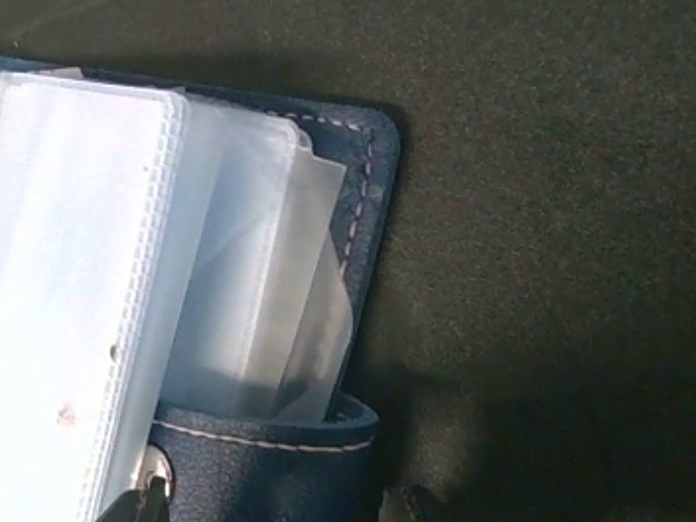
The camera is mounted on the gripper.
In this photo, does the point at (405, 71) lie less than 0.24 m from the point the shot was taken from? Yes.
distance camera the point at (389, 345)
A rough figure will do. Approximately 0.11 m.
distance from camera to the point at (472, 235)? A rough figure will do. Approximately 0.11 m.
Determine whether the point at (612, 12) is located at a distance greater than 0.05 m from the camera. Yes.
Say the depth of the point at (324, 436). A rough figure will do. Approximately 0.10 m.
Tell me the distance between the camera and the point at (624, 515). A rough figure will do. Approximately 0.10 m.
What is the depth value of the point at (685, 324)? A rough figure will do. Approximately 0.10 m.
